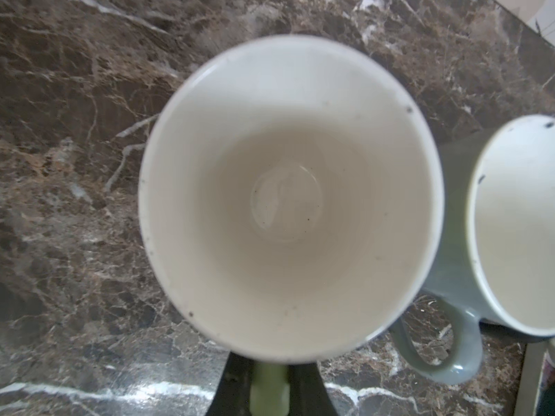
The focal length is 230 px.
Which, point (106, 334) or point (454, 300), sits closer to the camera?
point (454, 300)

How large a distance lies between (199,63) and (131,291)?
0.15m

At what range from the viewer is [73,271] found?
14.0cm

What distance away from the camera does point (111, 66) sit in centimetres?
15.1

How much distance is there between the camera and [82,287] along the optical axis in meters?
0.14

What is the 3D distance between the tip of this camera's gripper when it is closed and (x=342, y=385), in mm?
129

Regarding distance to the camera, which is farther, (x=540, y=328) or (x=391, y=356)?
(x=391, y=356)

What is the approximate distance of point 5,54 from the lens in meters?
0.14

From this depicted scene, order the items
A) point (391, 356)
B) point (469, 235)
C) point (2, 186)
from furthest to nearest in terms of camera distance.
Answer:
point (391, 356) → point (2, 186) → point (469, 235)

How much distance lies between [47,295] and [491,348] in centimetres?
35.5

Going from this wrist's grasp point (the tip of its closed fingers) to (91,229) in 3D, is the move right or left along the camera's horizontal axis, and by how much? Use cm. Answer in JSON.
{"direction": "left", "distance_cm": 11.4}

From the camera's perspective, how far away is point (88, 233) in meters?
0.14

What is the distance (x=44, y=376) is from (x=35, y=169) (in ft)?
0.39

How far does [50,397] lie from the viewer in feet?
0.44

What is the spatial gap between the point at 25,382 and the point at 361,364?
22.3 cm

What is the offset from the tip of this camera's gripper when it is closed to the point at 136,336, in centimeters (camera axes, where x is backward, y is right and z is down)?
(-5.4, -8.7, 2.7)

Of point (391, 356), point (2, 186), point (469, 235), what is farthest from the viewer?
point (391, 356)

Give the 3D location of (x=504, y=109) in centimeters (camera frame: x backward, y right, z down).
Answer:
(-23.9, 22.5, -9.2)

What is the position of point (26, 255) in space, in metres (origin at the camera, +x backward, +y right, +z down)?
(-0.135, -0.152, 0.027)

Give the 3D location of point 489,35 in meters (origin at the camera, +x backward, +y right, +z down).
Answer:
(-0.239, 0.209, -0.160)

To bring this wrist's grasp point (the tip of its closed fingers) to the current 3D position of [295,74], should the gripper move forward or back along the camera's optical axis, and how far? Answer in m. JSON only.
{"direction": "back", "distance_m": 0.023}

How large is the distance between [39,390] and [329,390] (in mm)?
189

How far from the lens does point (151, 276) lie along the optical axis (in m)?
0.15

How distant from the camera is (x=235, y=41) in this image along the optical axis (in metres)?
0.17

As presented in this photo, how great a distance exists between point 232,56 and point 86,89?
0.14 m

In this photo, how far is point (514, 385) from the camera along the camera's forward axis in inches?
8.94
